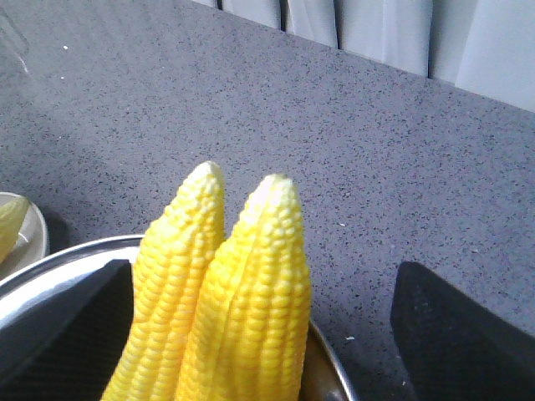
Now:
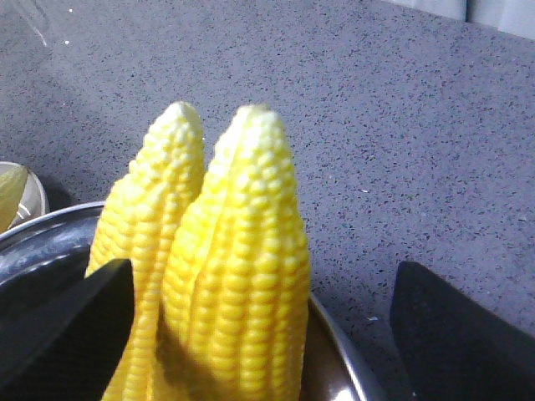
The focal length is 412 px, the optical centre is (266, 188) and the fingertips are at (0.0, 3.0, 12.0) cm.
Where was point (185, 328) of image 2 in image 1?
[220, 338]
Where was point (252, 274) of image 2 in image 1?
[272, 296]
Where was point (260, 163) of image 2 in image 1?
[280, 216]
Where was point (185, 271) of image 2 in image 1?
[221, 294]
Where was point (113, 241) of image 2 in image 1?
[152, 270]
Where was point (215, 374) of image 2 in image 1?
[240, 373]
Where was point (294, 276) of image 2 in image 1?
[301, 298]
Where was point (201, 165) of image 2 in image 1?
[221, 211]
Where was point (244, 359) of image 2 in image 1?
[263, 361]
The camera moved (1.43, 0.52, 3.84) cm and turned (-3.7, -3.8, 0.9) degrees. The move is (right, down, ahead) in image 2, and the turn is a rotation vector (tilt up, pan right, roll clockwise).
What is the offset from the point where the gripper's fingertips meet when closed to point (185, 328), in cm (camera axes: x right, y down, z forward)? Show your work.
In image 1: (220, 338)
Lens distortion: small
Corrected for the turn = (220, 338) rotated by (3.7, 3.8, -0.9) degrees = (250, 308)
Shift in x = 250 - 185 = 65 px
Pixels from centre = 250 - 266 = -16 px
Depth = (focal length × move right - pixels from centre × move ahead) / shift = (412 × 1.43 - (-16) × 3.84) / 65 = (589.16 - (-61.44)) / 65 = 650.6 / 65 = 10.0 cm
Right of the camera = (x - centre x) × depth / focal length = (185 - 266) × 10.0 / 412 = -2.0 cm
Down from the camera = (y - centre y) × depth / focal length = (328 - 188) × 10.0 / 412 = 3.4 cm
Offset = (right, down, depth) - fingertips = (-2.0, 3.4, 10.0) - (0.0, 3.0, 12.0) = (-2.0, 0.4, -2.0) cm
Would the fingertips close on that exact spot? yes
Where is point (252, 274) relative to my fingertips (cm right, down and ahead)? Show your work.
In image 1: (272, 296)
Lens distortion: small
Corrected for the turn = (272, 296) rotated by (3.7, 3.8, -0.9) degrees = (301, 268)
Shift in x = 301 - 252 = 49 px
Pixels from centre = 301 - 266 = 35 px
Depth = (focal length × move right - pixels from centre × move ahead) / shift = (412 × 1.43 - 35 × 3.84) / 49 = (589.16 - 134.4) / 49 = 454.76 / 49 = 9.3 cm
Right of the camera = (x - centre x) × depth / focal length = (252 - 266) × 9.3 / 412 = -0.3 cm
Down from the camera = (y - centre y) × depth / focal length = (274 - 188) × 9.3 / 412 = 1.9 cm
Offset = (right, down, depth) - fingertips = (-0.3, 1.9, 9.3) - (0.0, 3.0, 12.0) = (-0.3, -1.1, -2.7) cm
Would the fingertips close on that exact spot? no
